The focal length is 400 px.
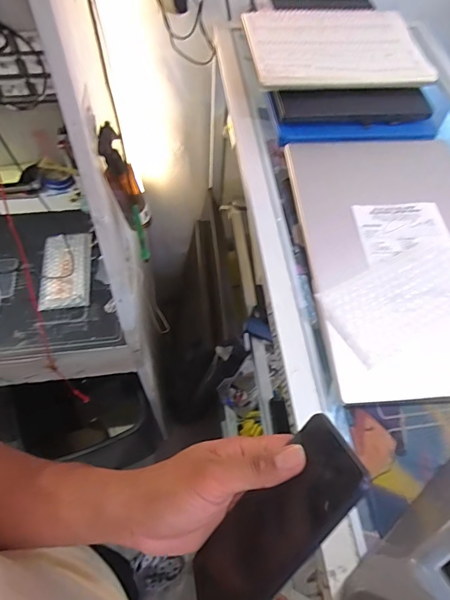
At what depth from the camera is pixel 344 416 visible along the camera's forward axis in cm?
37.1

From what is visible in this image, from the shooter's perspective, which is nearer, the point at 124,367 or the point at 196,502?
the point at 196,502

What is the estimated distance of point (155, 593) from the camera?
1.15 metres

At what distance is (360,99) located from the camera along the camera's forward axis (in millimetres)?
562

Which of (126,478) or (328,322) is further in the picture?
(328,322)

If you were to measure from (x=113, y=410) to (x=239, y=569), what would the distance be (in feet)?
2.59

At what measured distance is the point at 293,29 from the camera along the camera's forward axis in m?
0.59

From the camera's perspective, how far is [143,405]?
1020 mm

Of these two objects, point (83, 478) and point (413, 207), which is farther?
point (413, 207)

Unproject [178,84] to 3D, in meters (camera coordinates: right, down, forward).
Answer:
(-0.096, -0.445, 0.819)

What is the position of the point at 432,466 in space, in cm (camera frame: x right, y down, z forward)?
(18.6, 14.9, 35.5)

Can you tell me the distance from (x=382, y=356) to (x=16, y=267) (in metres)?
0.66

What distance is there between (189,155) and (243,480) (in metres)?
0.86

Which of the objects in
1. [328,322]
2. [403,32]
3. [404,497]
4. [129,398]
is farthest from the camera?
[129,398]

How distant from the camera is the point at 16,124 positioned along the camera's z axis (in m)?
0.78

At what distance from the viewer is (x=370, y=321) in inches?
15.41

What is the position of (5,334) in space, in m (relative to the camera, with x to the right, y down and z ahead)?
(-0.381, 0.060, 0.687)

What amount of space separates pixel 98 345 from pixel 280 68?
0.52 metres

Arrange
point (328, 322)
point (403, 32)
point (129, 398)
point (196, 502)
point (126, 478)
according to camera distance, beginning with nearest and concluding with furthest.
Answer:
1. point (196, 502)
2. point (126, 478)
3. point (328, 322)
4. point (403, 32)
5. point (129, 398)

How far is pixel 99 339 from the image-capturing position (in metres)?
0.70

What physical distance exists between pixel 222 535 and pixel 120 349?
0.45m

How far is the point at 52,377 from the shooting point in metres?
0.76

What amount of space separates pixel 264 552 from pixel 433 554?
0.377ft
